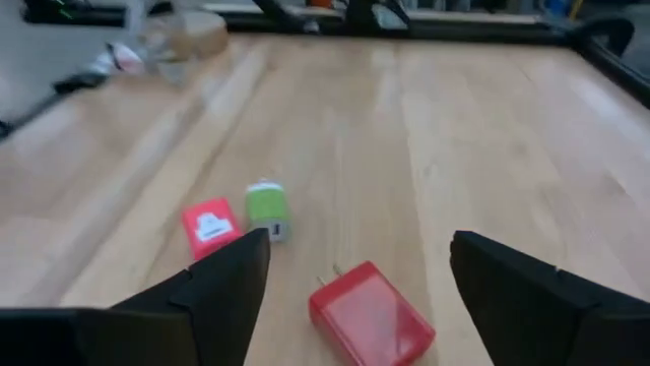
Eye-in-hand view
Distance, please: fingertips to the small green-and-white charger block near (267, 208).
0.134 metres
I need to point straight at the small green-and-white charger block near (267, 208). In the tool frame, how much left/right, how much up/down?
0.052 metres left, 0.042 metres down
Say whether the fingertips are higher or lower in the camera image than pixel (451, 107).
lower
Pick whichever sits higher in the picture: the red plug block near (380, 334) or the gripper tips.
the gripper tips
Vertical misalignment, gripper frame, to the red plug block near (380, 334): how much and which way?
0.075 metres down
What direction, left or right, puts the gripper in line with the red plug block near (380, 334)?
right
